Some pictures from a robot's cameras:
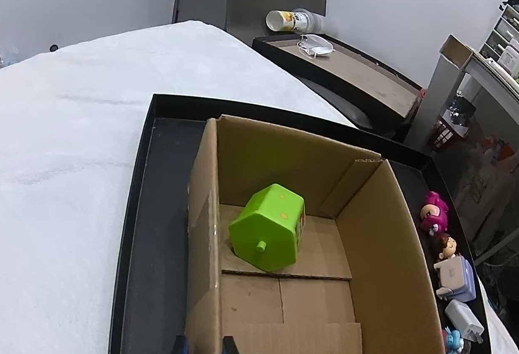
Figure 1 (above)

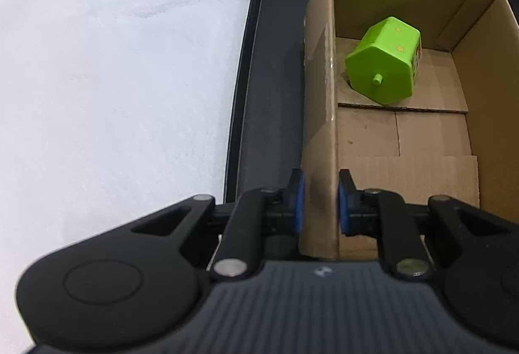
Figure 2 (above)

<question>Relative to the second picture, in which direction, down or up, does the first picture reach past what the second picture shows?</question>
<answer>up</answer>
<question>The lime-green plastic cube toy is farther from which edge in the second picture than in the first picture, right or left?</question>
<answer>left</answer>
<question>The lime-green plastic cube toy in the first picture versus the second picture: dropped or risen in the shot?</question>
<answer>dropped</answer>
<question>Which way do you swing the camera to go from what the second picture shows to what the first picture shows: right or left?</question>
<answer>right</answer>
